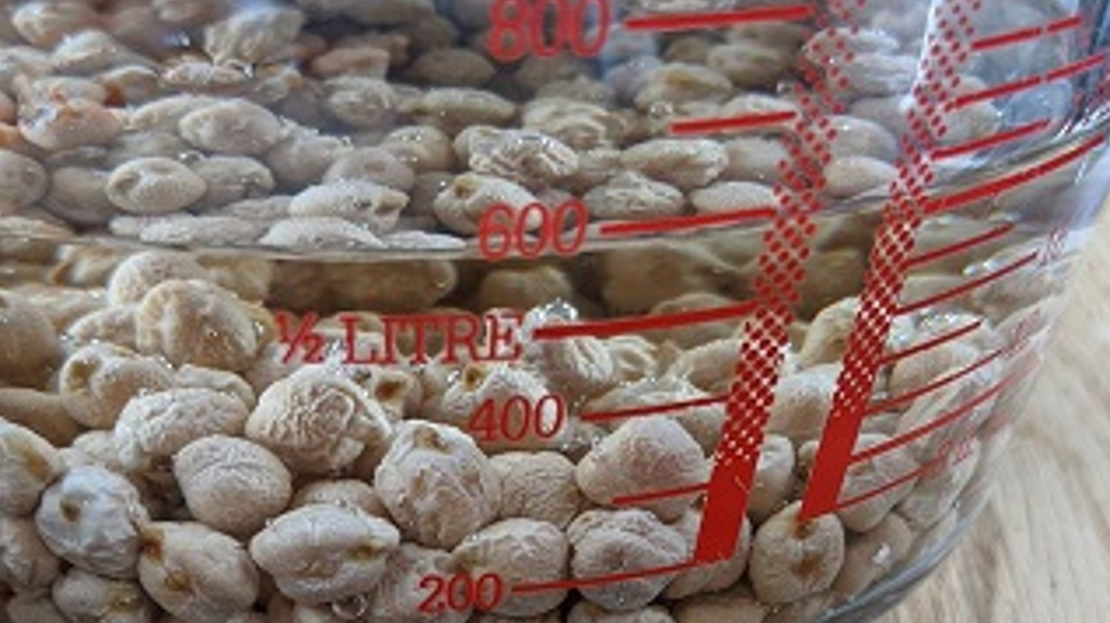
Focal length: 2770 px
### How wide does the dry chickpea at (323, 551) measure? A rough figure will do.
7 millimeters

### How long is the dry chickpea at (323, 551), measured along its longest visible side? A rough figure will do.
11 millimeters

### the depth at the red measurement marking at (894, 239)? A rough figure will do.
221 millimeters

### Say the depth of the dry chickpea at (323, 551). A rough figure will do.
219 millimeters

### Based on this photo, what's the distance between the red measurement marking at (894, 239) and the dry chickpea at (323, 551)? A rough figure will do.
52 millimeters

